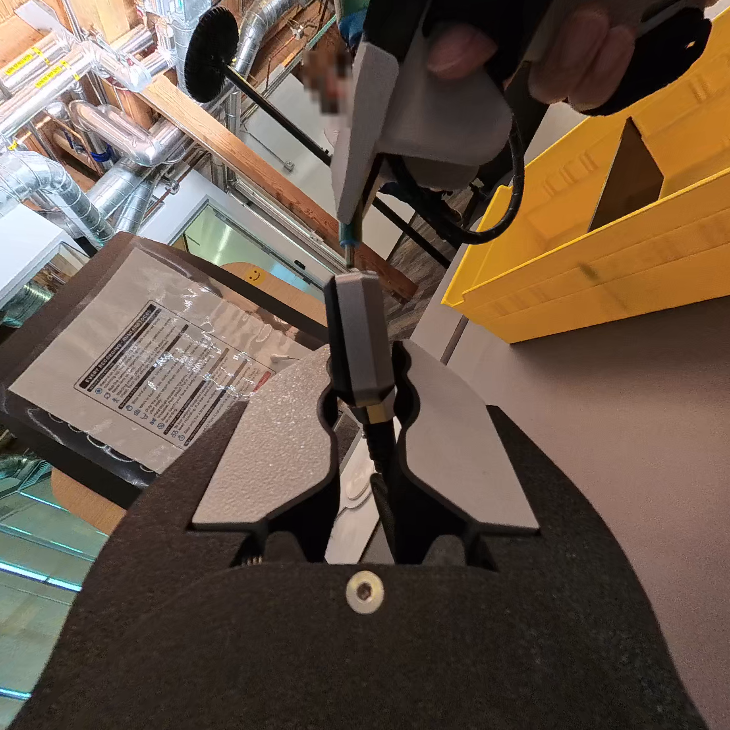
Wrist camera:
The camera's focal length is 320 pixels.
The picture puts the grey HDMI switch at pixel x=355, y=337 at a depth of 9.1 cm.
The Euclidean distance from the spot at x=304, y=586 to the spot at x=121, y=383 measures 41.5 cm.
Behind the spot at x=173, y=586, at a greater camera distance, sits the spot at x=424, y=15, by 5.1 cm.
A straight line from the grey HDMI switch at pixel x=355, y=337 to the spot at x=424, y=15 would be 10.8 cm long.
The Euclidean distance from the spot at x=82, y=310 to the spot at x=458, y=22 measures 45.7 cm.
